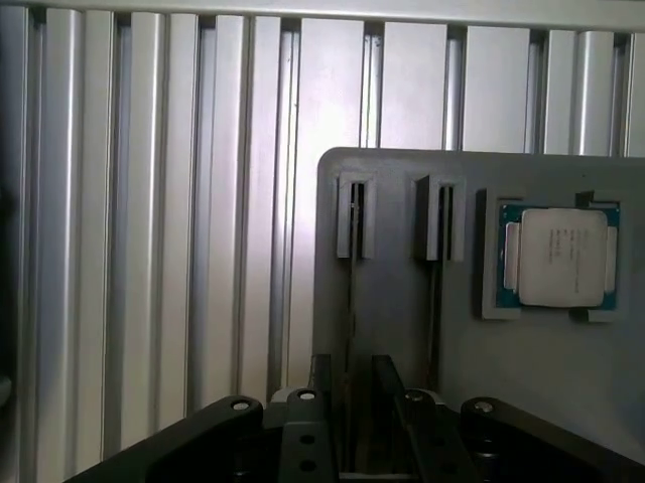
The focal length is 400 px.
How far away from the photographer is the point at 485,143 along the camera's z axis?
190 mm

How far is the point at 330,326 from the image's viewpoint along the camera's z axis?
0.183 meters

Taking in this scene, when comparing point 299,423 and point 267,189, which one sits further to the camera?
point 267,189

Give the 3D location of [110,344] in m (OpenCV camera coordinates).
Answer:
(-0.103, 0.048, 0.192)

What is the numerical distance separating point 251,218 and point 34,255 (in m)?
0.108

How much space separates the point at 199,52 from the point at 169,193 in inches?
2.78

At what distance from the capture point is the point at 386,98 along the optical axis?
0.622 feet

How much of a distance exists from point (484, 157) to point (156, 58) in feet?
0.534

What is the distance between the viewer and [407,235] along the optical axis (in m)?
0.182

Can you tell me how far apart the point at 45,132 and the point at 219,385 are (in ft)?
0.490

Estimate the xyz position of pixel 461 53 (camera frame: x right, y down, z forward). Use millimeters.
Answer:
(68, -94, 193)

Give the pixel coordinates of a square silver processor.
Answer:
(563, 257)

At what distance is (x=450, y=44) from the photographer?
0.633 feet

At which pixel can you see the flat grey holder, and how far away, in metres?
[403,303], 0.183 metres

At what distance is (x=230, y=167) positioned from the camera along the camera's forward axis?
0.191m

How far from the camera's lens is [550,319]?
0.183 metres

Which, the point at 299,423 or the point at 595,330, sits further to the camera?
the point at 595,330

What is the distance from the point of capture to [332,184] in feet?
0.601
